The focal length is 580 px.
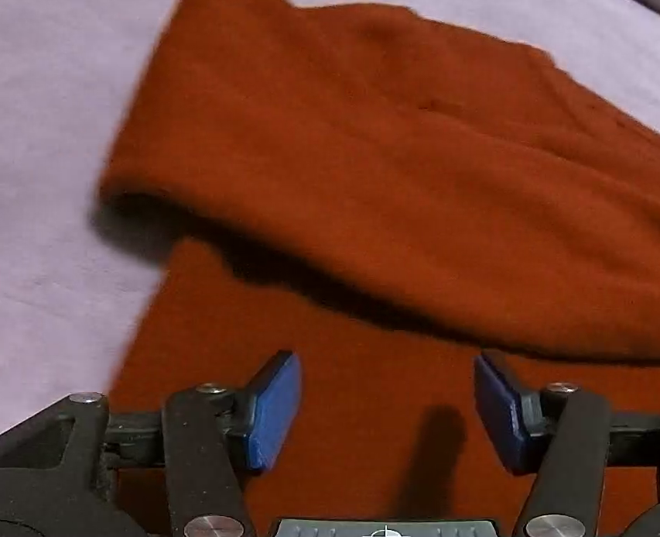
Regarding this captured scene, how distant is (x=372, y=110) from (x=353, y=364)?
12.9 centimetres

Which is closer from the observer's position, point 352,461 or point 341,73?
point 352,461

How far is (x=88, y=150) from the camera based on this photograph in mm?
206

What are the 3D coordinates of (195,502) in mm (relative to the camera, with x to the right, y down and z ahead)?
(-18, 31, 71)

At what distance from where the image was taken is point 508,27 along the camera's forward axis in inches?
16.22

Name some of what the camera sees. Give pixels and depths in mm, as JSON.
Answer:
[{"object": "cardigan", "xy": [459, 175], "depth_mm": 236}]

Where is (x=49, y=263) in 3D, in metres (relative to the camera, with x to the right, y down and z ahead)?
(-0.092, 0.000, 0.173)

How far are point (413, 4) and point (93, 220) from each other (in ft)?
0.956

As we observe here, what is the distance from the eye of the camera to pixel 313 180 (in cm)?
20.6

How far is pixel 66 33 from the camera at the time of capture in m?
0.242

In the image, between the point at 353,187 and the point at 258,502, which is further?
the point at 353,187

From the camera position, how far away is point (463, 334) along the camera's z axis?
0.188 m

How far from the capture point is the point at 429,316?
18.2cm

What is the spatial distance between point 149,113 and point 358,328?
0.349 feet

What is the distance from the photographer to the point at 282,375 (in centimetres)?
12.3

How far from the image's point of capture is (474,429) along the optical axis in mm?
169

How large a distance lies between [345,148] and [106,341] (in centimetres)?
11.7

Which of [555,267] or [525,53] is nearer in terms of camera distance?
[555,267]
